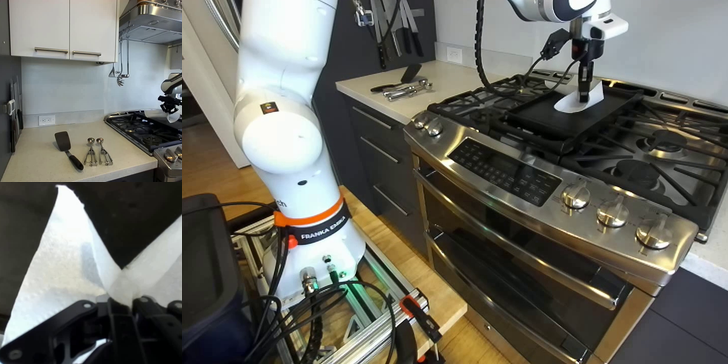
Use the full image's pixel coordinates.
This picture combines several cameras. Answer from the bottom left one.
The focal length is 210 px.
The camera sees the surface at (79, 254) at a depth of 154 millimetres.
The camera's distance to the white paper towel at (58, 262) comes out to 154 millimetres.
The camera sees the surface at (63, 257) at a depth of 154 millimetres.
